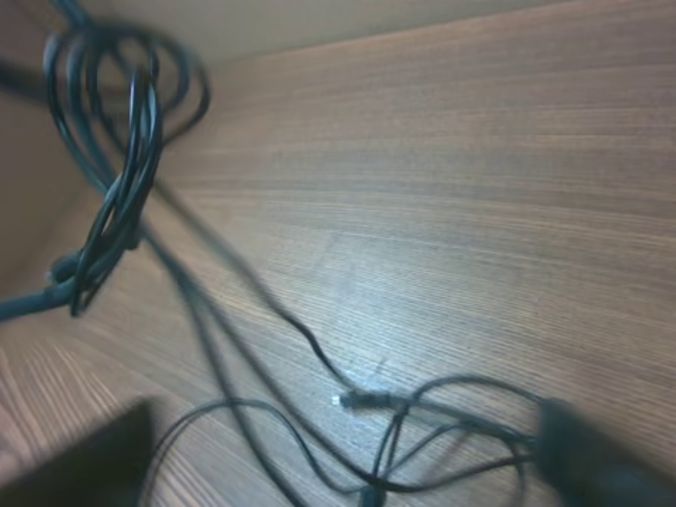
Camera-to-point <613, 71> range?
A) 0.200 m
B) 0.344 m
B

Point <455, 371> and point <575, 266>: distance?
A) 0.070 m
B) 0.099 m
B

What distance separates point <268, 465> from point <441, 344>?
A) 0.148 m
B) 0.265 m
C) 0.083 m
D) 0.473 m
A

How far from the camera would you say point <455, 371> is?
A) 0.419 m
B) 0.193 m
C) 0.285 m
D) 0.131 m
C

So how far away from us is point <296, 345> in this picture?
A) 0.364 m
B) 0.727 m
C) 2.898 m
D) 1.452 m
A

